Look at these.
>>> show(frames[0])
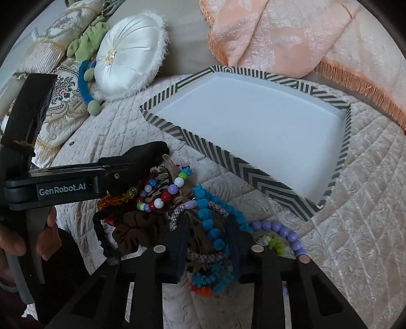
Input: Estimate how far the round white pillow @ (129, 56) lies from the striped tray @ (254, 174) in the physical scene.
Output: roughly 52.3 centimeters
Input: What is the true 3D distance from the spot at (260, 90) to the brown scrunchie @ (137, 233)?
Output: roughly 32.3 centimeters
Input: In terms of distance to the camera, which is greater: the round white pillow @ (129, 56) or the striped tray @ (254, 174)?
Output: the round white pillow
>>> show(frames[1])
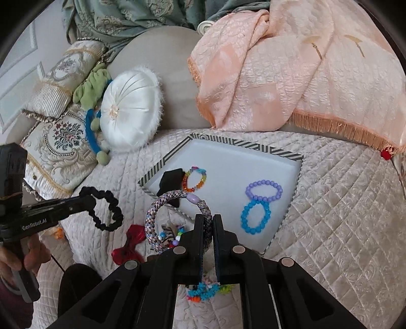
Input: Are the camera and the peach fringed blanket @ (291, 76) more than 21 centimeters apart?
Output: yes
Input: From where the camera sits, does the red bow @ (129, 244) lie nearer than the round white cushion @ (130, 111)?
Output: yes
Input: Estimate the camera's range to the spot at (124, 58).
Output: roughly 53.7 centimeters
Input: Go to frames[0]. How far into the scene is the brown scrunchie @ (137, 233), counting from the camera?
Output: roughly 12.3 centimeters
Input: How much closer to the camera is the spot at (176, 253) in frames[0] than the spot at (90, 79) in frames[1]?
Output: 50.6 centimeters
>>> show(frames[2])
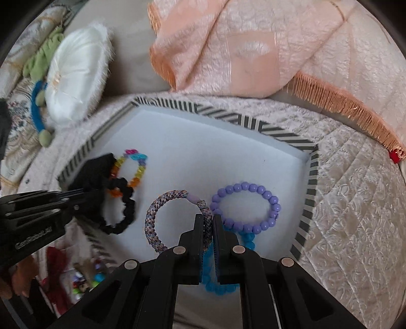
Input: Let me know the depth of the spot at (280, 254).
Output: roughly 12.3 centimeters
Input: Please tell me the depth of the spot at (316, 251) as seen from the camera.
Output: roughly 12.3 centimeters
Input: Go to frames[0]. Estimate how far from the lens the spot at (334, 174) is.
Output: roughly 11.7 centimeters
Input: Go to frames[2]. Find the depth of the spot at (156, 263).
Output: roughly 6.1 centimeters
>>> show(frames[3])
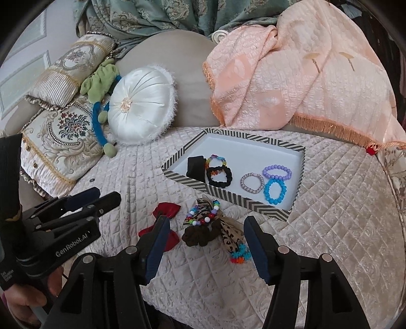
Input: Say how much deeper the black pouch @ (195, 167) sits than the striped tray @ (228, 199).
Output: roughly 5.1 centimeters
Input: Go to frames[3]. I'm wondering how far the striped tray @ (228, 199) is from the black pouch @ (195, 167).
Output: roughly 11.3 centimeters
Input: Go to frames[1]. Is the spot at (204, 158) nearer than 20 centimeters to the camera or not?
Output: no
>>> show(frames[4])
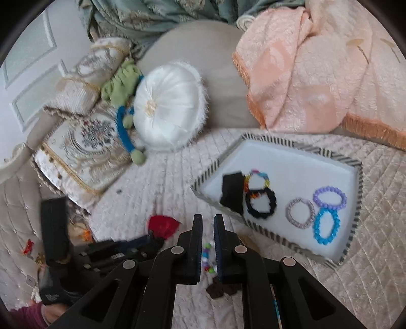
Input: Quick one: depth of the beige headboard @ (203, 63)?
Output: roughly 46.6 centimeters
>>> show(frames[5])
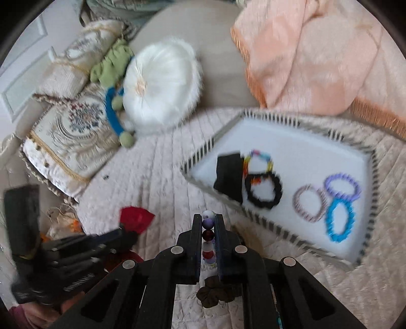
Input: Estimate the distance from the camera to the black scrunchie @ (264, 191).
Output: roughly 23.8 centimeters
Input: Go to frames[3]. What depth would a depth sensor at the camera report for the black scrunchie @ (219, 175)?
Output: roughly 38.5 centimeters
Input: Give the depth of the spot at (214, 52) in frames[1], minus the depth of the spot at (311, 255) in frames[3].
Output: 17.2 centimeters
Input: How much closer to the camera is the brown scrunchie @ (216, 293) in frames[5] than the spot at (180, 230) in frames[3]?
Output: 15.5 centimeters
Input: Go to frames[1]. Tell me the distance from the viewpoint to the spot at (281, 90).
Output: roughly 32.8 centimeters
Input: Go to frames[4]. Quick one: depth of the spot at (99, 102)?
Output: roughly 62.1 centimeters
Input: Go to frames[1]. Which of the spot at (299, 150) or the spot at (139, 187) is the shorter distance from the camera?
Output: the spot at (299, 150)
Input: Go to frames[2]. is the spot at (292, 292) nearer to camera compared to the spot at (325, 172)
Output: yes
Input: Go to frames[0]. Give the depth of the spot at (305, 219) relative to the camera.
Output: roughly 12.1 centimeters
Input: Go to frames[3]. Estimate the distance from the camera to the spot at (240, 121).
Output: roughly 55.1 centimeters
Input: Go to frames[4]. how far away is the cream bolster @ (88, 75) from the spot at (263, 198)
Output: roughly 94.3 centimeters
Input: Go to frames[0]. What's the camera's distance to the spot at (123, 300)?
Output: roughly 5.0 centimeters
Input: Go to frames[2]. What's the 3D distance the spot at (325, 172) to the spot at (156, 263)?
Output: roughly 22.7 centimeters
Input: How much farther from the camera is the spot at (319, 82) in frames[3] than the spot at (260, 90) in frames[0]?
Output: 5.8 centimeters
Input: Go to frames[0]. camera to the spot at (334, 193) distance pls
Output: roughly 13.1 centimeters
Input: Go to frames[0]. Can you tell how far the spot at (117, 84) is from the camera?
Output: roughly 40.3 centimeters
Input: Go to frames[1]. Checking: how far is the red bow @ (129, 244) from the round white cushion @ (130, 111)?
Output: roughly 47.4 centimeters
